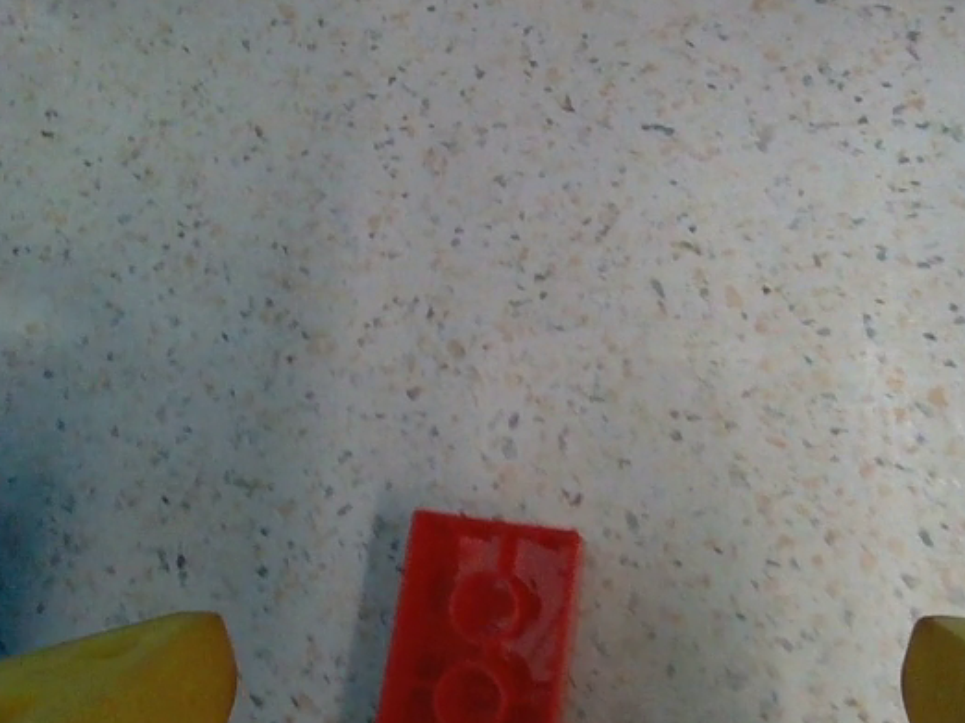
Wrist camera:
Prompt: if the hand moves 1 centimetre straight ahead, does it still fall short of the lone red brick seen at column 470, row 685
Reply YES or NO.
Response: YES

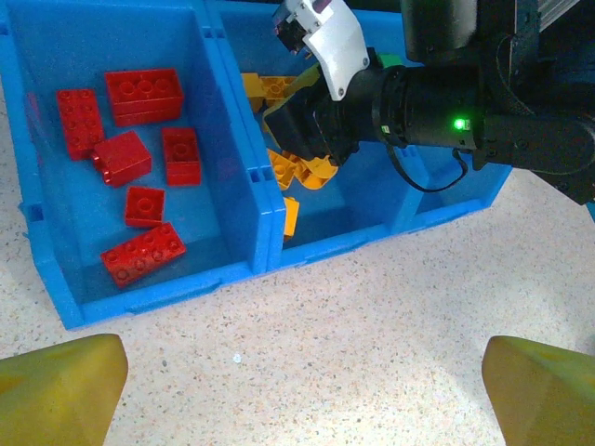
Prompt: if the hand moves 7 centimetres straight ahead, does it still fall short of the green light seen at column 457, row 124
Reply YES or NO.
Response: YES

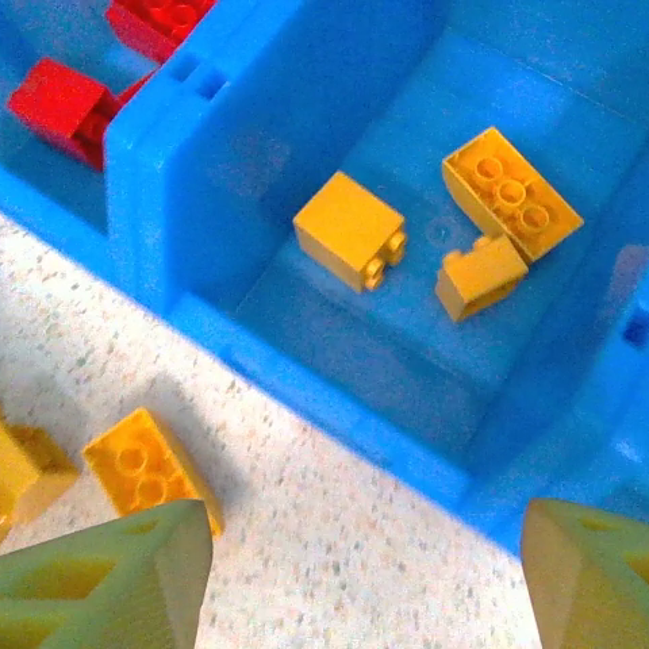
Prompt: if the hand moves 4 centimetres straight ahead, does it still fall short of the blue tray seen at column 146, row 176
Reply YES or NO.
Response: YES

